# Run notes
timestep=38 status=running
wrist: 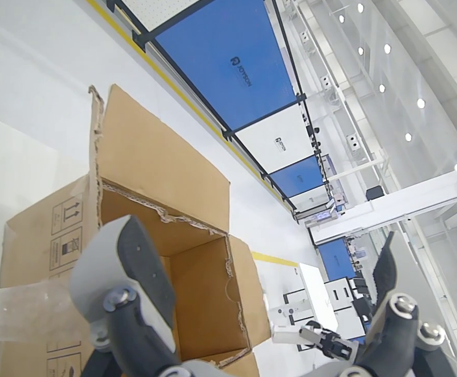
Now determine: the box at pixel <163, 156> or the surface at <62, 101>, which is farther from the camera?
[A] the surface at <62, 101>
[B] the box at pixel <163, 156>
A
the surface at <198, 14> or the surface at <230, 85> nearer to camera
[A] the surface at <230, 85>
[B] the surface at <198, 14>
B
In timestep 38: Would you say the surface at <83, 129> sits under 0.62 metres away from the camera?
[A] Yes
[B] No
B
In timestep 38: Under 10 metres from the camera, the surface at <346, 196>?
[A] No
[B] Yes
B
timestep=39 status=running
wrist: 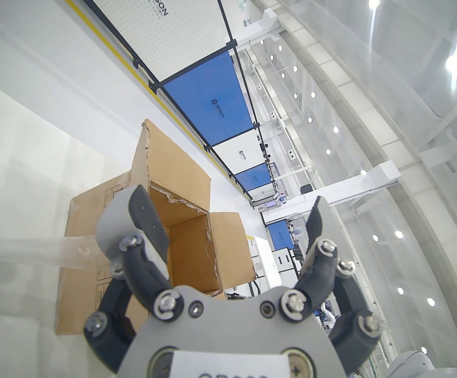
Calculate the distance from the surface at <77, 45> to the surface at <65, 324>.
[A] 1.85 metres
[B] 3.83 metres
A
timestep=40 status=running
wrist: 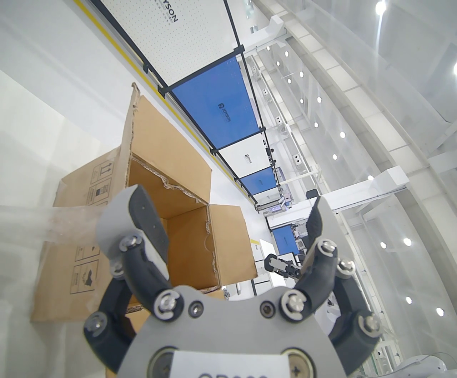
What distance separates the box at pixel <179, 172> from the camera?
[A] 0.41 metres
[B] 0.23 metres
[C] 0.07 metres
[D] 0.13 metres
A
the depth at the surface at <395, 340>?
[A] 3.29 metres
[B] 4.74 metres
B
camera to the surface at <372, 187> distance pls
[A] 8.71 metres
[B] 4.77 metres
B
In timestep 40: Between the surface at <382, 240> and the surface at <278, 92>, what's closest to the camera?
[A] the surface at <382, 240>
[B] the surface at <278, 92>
A
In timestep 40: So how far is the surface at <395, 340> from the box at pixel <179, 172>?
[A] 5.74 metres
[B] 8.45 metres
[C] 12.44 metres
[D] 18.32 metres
B
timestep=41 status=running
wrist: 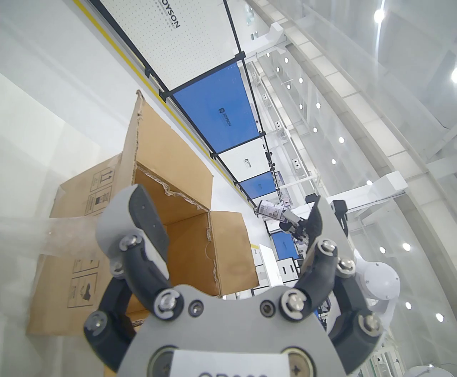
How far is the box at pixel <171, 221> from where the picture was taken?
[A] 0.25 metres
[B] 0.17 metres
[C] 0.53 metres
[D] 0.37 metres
C
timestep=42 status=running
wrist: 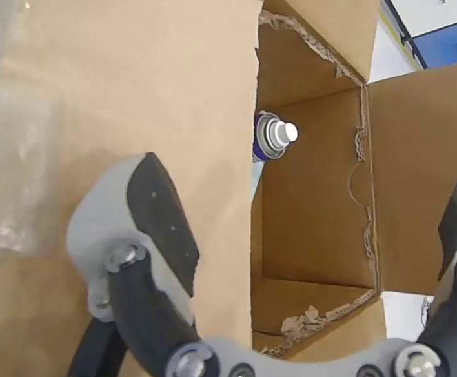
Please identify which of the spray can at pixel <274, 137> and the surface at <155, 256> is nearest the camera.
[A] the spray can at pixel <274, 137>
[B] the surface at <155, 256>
B
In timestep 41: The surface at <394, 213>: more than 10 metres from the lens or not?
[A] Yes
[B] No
B
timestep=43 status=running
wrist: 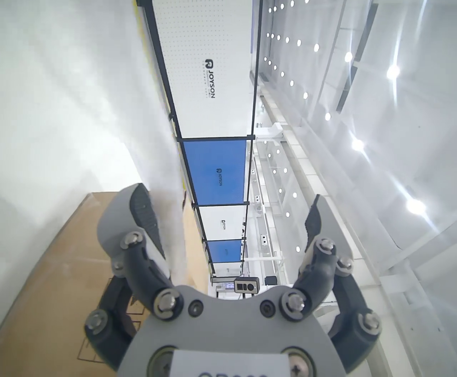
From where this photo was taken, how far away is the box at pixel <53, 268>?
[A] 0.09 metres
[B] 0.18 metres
B
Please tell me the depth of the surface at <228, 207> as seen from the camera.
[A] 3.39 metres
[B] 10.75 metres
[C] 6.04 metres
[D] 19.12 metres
A
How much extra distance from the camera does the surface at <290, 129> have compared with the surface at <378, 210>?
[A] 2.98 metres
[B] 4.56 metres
A
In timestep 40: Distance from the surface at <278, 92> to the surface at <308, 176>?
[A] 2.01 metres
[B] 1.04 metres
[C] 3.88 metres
C
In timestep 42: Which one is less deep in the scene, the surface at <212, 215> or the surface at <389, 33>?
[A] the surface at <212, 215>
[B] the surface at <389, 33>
A
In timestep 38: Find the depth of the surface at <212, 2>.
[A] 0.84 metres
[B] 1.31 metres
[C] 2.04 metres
C
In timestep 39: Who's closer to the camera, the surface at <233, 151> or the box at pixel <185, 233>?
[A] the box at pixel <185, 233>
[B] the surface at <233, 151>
A
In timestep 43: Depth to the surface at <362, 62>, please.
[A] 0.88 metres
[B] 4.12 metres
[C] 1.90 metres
B
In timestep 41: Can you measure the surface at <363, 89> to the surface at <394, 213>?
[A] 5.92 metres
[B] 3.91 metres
B
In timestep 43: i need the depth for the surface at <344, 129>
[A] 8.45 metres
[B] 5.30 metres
B
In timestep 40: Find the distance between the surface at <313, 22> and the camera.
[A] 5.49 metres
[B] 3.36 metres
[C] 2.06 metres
A
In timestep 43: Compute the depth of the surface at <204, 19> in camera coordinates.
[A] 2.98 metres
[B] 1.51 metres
B
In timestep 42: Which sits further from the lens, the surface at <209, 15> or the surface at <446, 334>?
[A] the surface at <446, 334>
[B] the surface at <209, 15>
B
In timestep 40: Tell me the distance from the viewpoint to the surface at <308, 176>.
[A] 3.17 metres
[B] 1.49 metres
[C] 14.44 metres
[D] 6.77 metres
D
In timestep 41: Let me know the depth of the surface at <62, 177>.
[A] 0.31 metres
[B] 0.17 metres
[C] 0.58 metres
A
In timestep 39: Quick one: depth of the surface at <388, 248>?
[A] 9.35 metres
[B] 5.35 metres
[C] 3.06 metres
B
